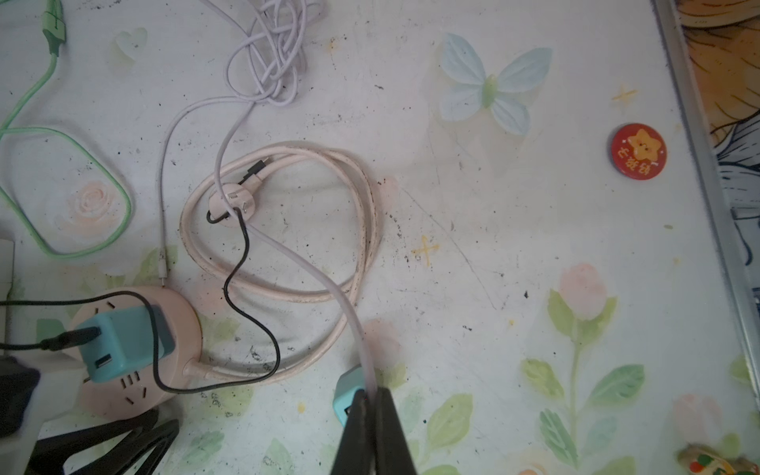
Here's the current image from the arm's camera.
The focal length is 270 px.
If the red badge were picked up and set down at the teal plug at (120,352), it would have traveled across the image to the left.
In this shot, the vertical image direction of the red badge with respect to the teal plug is up.
